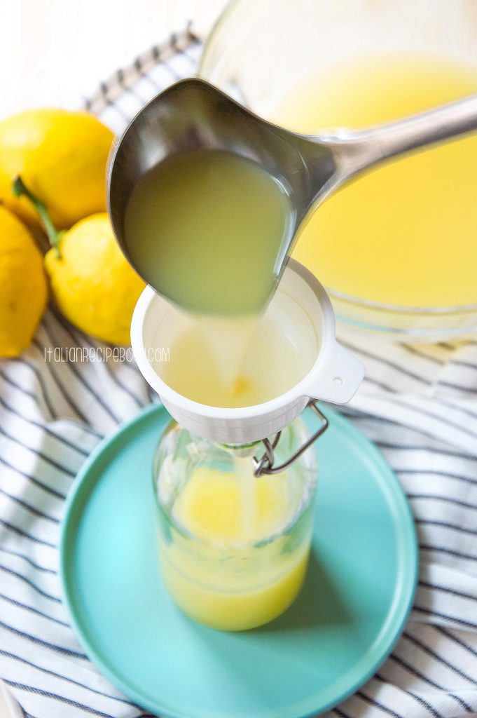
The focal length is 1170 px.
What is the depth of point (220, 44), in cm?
67.7
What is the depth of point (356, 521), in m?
0.62
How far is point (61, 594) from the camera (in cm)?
59.0
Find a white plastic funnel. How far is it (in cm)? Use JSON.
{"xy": [279, 410], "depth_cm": 46.0}
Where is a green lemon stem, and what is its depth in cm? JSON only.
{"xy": [40, 211], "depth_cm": 64.0}
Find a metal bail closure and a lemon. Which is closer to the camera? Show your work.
Metal bail closure: at (272, 444), depth ≈ 54.0 cm
Lemon: at (93, 280), depth ≈ 62.2 cm
Comparison: 54.0 < 62.2
Closer to the camera: metal bail closure
